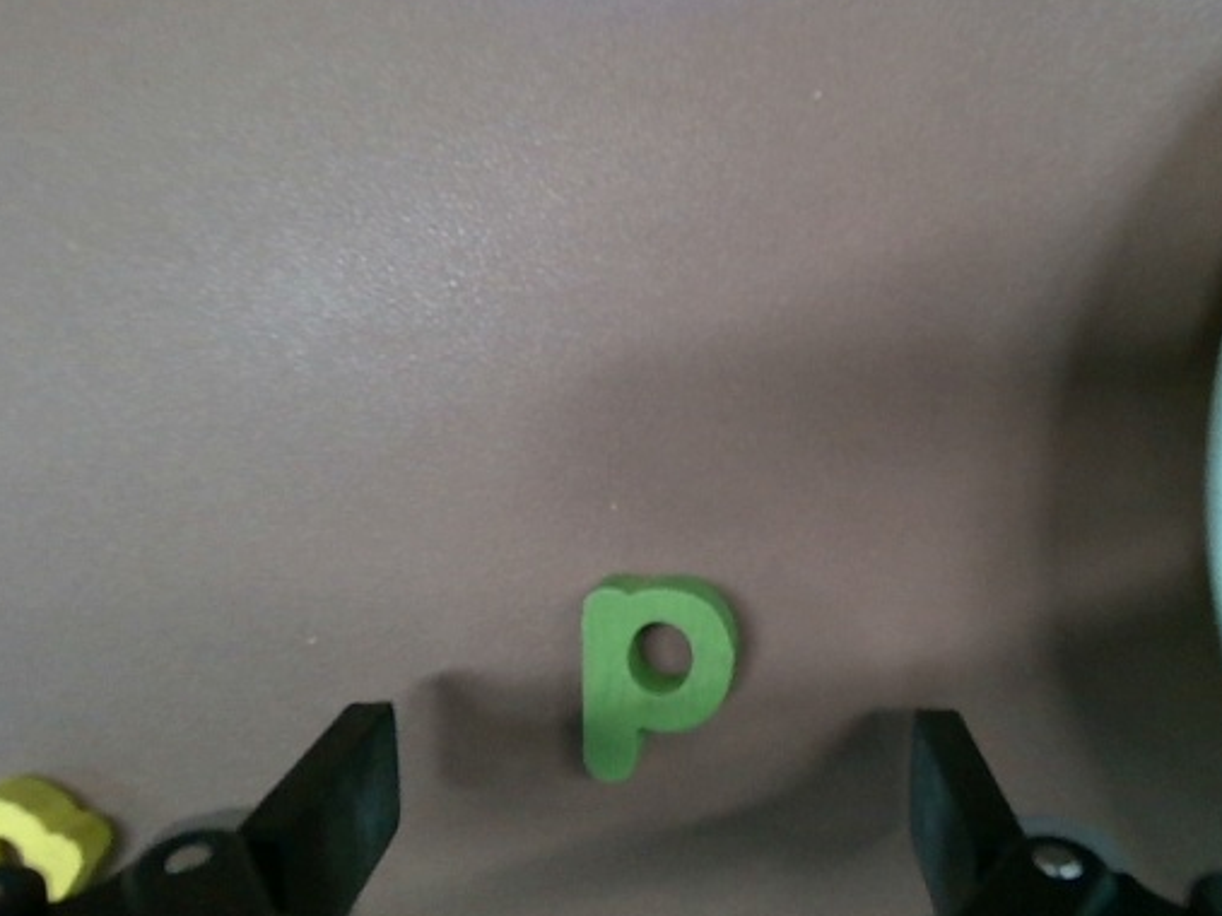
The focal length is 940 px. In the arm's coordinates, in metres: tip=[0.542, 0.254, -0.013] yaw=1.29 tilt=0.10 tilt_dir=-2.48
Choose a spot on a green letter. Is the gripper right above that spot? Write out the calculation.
Green letter: pixel (630, 700)
Going straight down, the gripper lands at: (662, 736)
Offset right in the image ≈ -0.003 m
Offset up in the image ≈ 0.011 m
Image right, in the arm's axes = (cos(yaw), sin(yaw)) = (cos(1.29), sin(1.29)) = (0.277, 0.961)
Image up, in the arm's axes = (-sin(yaw), cos(yaw)) = (-0.961, 0.277)
Move = offset right * image right + offset up * image up = -0.003 * (0.277, 0.961) + 0.011 * (-0.961, 0.277) = (-0.011, 0.000) m
New position = tip + move = (0.542, 0.254) + (-0.011, 0.000) = (0.531, 0.254) m
Length of the move = sqrt((-0.011)^2 + 0.000^2) = 0.011 m
Lined up (within 0.02 m)? 0.011 < 0.02, so yes
